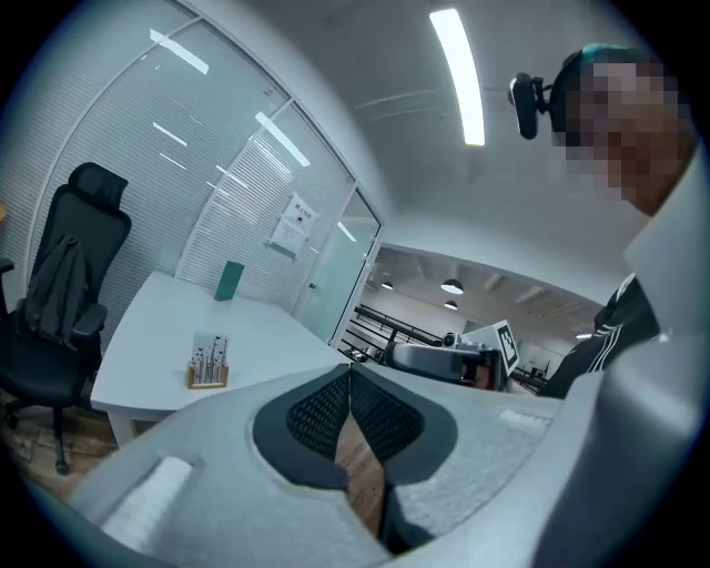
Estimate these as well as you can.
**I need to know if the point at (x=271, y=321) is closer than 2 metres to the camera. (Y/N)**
Y

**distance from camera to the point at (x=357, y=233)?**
2.209 metres from the camera.

